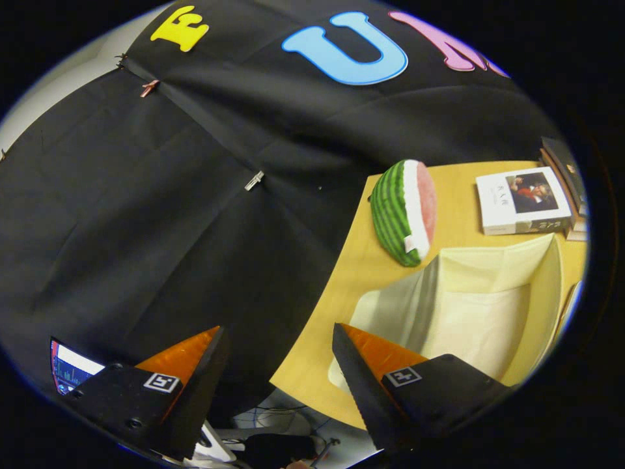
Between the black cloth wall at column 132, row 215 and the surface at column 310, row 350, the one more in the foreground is the surface at column 310, row 350.
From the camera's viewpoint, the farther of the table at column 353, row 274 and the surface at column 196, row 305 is the surface at column 196, row 305.
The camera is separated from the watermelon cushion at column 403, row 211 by 434 millimeters.
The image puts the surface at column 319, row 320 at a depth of 494 millimeters.
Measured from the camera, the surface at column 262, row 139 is 799 millimeters away.
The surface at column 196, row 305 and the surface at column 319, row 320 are 489 millimeters apart.
